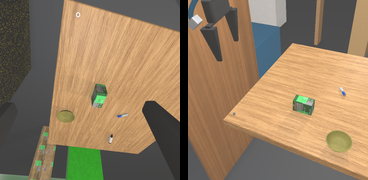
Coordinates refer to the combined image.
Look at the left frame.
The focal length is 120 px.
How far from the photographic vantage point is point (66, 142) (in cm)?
68.6

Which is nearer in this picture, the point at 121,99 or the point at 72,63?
the point at 72,63

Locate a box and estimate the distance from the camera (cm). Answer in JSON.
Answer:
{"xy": [98, 95], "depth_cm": 39.2}

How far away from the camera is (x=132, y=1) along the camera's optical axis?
931 mm

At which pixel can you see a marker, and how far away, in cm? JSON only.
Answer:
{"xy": [110, 138], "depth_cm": 64.9}

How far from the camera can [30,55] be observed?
43.77 inches

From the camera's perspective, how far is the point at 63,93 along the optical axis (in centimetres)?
44.0

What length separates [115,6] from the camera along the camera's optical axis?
93.8 cm

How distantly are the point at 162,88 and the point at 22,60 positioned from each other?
1.006 meters

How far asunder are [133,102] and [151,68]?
158 mm

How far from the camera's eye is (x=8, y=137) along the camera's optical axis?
2.087 metres

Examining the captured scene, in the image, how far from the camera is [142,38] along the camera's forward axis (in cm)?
33.4

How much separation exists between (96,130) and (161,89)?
0.356m

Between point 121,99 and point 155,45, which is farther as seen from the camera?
point 121,99

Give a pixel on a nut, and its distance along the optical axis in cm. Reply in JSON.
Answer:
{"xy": [77, 13], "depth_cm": 27.8}

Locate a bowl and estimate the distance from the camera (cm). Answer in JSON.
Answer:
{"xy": [65, 116], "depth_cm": 52.4}

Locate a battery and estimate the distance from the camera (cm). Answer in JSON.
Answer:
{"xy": [122, 115], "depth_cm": 53.3}

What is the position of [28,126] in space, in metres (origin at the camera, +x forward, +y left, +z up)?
(1.895, 1.059, -0.629)

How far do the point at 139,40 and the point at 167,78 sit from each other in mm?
186

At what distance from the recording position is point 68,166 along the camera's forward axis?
180.8cm

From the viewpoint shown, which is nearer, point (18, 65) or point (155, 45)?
point (155, 45)

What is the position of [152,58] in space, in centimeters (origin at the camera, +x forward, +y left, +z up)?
(37.5, -19.0, 9.6)
